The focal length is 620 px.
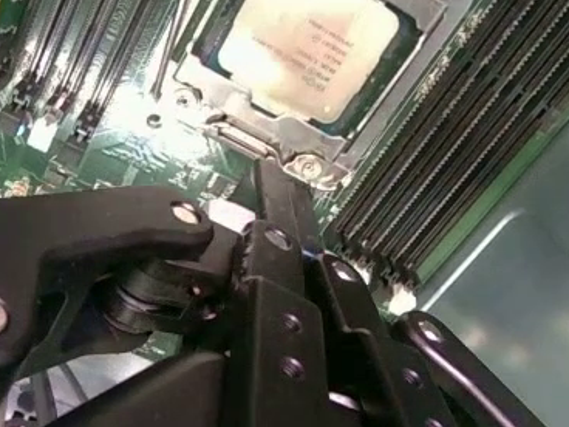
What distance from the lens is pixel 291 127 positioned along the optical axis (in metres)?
0.200

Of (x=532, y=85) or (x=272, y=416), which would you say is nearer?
(x=272, y=416)

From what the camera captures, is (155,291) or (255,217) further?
(255,217)

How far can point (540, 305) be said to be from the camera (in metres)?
0.190

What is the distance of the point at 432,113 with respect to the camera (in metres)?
0.206

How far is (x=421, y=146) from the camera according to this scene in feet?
0.697

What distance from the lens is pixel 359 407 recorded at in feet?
0.315

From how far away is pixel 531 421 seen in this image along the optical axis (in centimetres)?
11.0

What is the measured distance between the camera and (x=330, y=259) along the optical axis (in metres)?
0.135

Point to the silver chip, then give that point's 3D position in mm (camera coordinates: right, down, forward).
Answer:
(314,25), at (9, -55, 183)

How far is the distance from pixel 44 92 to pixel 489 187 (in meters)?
0.154

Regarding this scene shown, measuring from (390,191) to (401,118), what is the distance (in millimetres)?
27

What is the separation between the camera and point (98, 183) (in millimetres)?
211

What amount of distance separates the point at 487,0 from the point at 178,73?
3.77 inches

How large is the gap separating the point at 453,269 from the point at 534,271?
37 millimetres

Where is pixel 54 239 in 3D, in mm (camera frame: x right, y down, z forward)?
(-34, 4, 88)

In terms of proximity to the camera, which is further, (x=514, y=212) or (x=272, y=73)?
(x=514, y=212)

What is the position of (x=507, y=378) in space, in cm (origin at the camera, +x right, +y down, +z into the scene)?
(6.7, 5.0, 18.9)
